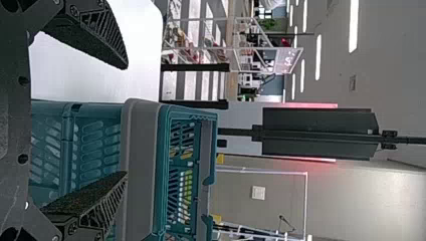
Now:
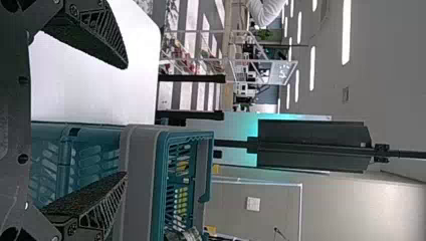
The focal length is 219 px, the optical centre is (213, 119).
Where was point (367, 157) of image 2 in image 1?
[374, 144]
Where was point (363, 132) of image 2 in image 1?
[370, 118]
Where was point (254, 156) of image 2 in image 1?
[259, 144]
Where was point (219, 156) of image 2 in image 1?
[224, 145]
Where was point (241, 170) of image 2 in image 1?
[245, 159]
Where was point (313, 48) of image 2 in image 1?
[320, 36]
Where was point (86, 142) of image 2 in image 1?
[88, 117]
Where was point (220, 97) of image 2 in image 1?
[224, 88]
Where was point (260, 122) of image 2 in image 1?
[265, 110]
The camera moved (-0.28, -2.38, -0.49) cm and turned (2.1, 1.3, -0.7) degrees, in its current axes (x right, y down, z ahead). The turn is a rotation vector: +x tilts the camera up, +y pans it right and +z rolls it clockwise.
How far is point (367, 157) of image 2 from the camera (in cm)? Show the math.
Same point in image 1: (374, 144)
Lens distortion: small
Without the rotation = (374, 144) rotated by (-2.1, -1.3, 0.7) degrees = (367, 154)
Shift in y = 154 − 157 = -3 px, too small to triangulate
Depth by eye ≈ 133.4 cm
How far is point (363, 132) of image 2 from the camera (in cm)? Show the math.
Same point in image 1: (370, 118)
Lens distortion: small
Without the rotation = (370, 118) rotated by (-2.1, -1.3, 0.7) degrees = (363, 128)
Shift in y = 128 − 132 = -4 px, too small to triangulate
Depth by eye ≈ 138.9 cm
